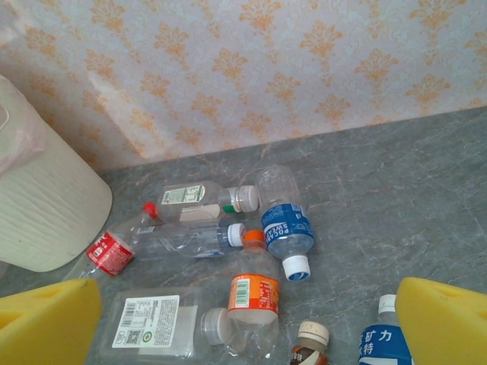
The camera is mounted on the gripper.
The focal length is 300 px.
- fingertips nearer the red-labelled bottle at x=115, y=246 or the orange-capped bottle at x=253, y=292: orange-capped bottle
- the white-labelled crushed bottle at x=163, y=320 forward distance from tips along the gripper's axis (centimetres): 18.2
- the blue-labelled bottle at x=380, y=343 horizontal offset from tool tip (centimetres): 12.2 right
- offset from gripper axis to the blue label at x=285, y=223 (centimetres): 4.8 right / 13.8 down
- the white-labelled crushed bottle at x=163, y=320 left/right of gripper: left
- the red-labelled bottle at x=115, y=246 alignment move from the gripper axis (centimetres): 20.6 left / 22.5 down
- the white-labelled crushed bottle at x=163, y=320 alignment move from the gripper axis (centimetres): 10.2 left / 24.1 down
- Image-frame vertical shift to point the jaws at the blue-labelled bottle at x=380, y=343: down
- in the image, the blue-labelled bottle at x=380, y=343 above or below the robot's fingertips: below
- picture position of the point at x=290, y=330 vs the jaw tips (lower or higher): lower
